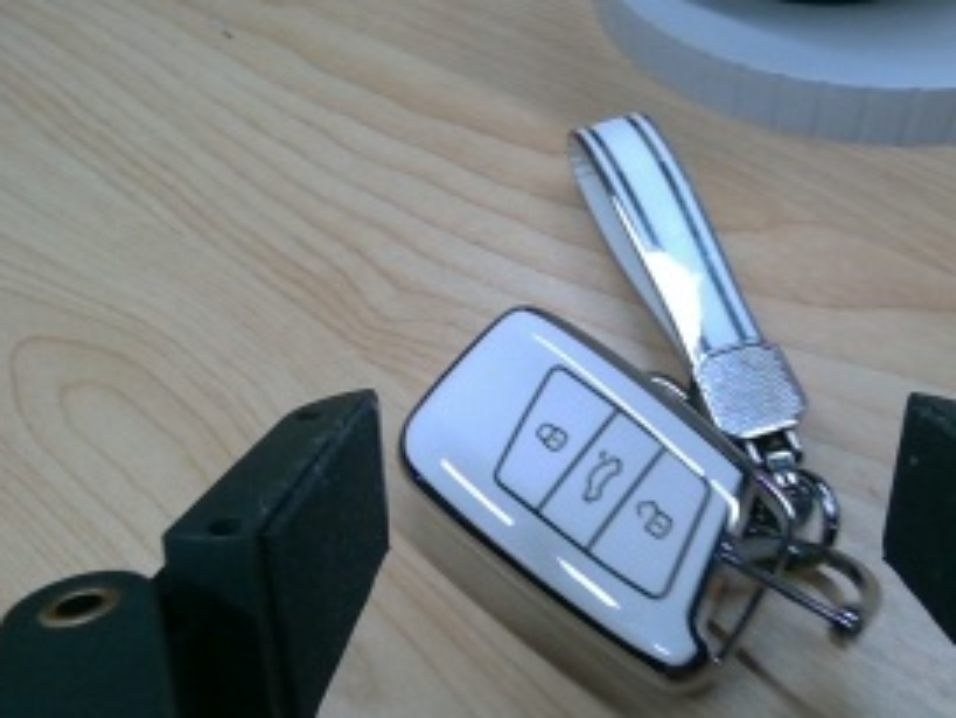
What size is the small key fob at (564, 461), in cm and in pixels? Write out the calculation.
True size ≈ 5.6 cm
Opposite edges: (445, 374), (713, 571)
Apparent size = √((713 − 445)² + (571 − 374)²) = 333 px
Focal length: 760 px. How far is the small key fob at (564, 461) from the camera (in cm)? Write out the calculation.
Depth = focal length × true size / apparent size = 760 × 5.6 / 333 = 12.8 cm
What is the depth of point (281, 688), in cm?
6.9
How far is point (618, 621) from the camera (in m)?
0.111
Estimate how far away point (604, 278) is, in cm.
16.7
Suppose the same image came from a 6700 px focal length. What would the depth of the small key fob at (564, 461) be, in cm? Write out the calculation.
Depth = focal length × true size / apparent size = 6700 × 5.6 / 333 = 112.7 cm
